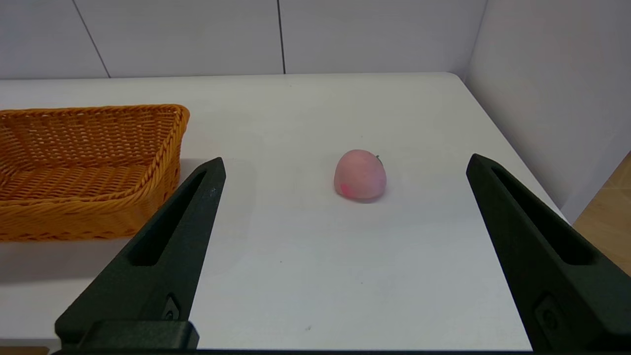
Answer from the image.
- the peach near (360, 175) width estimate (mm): 64
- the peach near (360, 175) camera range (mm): 378
